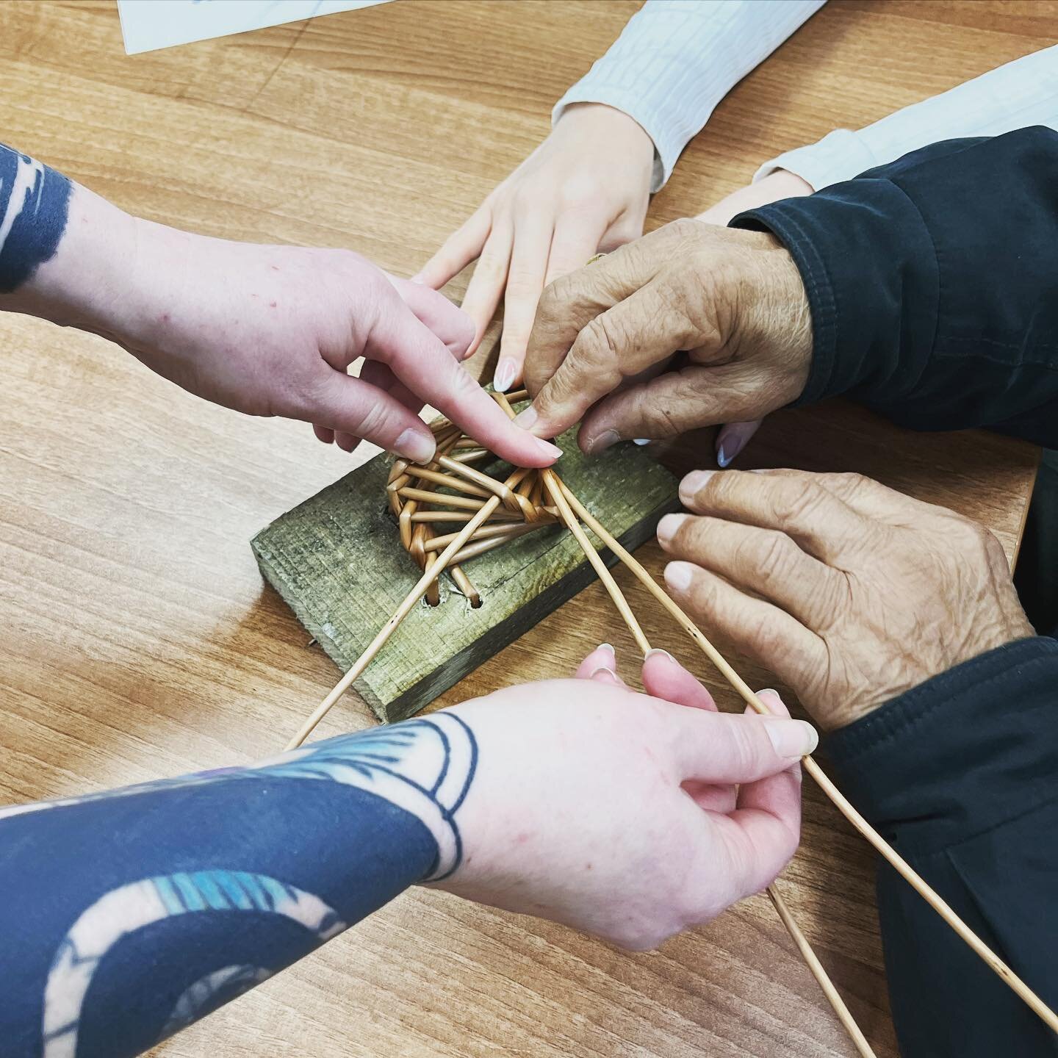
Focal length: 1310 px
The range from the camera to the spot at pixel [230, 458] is 24 in.
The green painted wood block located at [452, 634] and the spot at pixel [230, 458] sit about 6 in from each other.
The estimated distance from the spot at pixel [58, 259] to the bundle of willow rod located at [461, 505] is 7 in.
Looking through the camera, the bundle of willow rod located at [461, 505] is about 22 in away.
